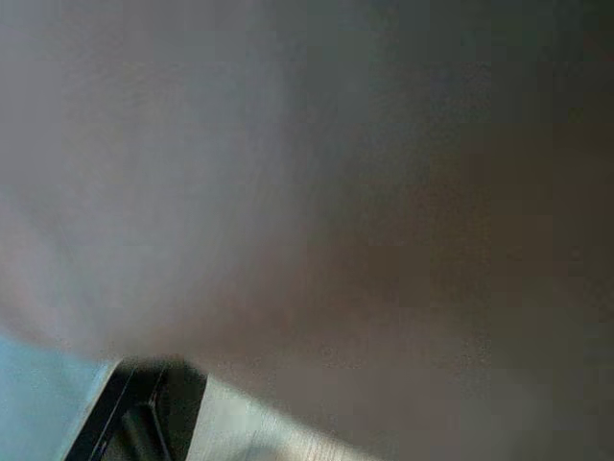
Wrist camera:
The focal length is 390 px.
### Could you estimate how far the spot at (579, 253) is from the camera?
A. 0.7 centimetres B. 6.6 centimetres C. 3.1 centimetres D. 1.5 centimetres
B

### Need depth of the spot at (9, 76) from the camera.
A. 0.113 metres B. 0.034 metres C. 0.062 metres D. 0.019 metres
C

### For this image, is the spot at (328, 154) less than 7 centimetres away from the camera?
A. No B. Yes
B

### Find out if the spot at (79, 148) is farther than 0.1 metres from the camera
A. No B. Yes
A

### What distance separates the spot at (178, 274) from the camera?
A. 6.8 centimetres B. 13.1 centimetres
A

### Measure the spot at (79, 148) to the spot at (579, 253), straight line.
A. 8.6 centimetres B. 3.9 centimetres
A

